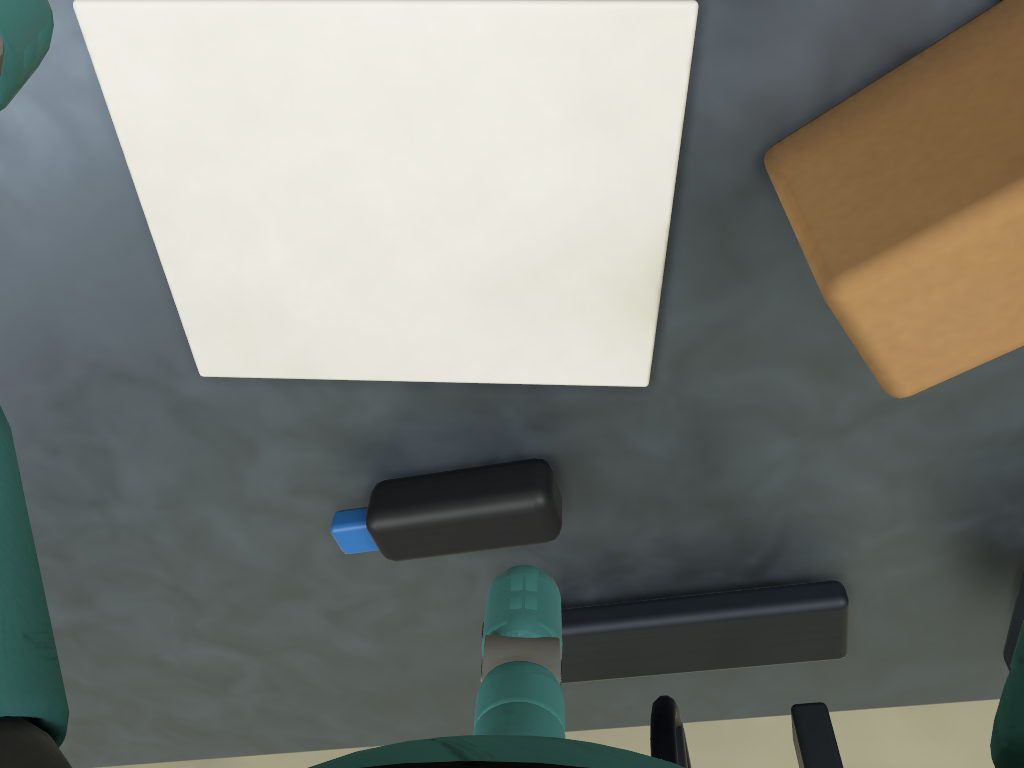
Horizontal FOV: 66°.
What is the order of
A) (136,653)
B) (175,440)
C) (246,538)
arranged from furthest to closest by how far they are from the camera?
(136,653)
(246,538)
(175,440)

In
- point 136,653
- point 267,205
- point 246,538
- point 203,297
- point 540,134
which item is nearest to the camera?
point 540,134

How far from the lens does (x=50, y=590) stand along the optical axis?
0.666 m

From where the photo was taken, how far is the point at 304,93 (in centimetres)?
37.6

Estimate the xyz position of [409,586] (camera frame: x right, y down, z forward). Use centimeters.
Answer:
(-8.2, 16.3, 63.8)

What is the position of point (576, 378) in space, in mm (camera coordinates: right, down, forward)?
(39, -3, 481)

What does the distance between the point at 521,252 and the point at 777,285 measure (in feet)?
0.471

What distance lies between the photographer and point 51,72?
38.2 centimetres

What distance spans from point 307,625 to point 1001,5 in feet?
2.078

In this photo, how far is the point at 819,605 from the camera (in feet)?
1.892

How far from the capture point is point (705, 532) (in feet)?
1.893

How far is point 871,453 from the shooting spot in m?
0.518

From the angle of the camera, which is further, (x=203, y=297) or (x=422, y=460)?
(x=422, y=460)

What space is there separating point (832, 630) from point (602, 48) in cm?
45.5

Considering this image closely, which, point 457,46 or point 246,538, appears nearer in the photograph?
point 457,46

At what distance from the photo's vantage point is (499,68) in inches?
14.34

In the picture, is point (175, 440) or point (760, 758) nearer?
point (175, 440)

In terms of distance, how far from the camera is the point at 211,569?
2.086 ft

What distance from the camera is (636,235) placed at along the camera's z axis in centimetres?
41.6

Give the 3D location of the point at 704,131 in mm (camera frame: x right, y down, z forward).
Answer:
(93, -123, 385)

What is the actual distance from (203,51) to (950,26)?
1.102 feet

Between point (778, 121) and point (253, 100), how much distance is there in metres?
0.252

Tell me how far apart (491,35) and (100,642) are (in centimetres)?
64.3
